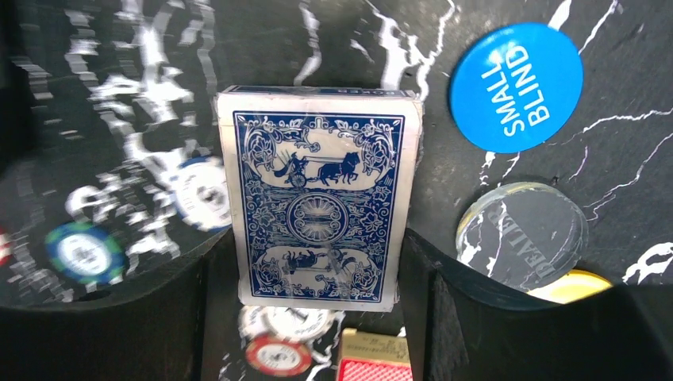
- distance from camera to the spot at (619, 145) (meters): 0.146
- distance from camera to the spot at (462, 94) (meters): 0.137
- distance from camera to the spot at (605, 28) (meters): 0.128
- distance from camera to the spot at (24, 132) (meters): 0.159
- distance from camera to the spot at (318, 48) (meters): 0.138
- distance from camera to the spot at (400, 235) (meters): 0.128
